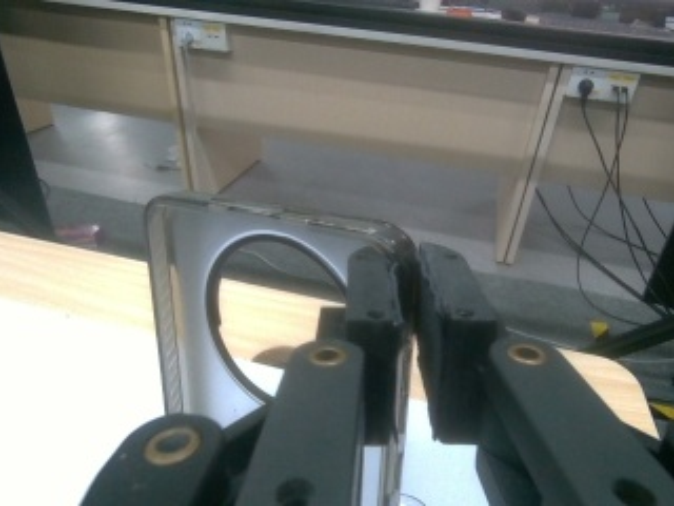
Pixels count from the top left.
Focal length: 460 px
Less than 2.2 m between the lens and the surface at (559,140)?

yep

For this image, is the camera closer to the surface at (116,319) or not, when compared with the surface at (70,171)?

yep

How far does the surface at (298,123) lie from the point of view of this shot? Tell me briefly.

1.56 m or so.

Which is nearer to us in this shot, the surface at (352,192) or the surface at (289,102)? Answer in a sentence.

It looks like the surface at (289,102) is nearer.

Is the separation between the surface at (17,51) and the camera under 1.1 m?

nope

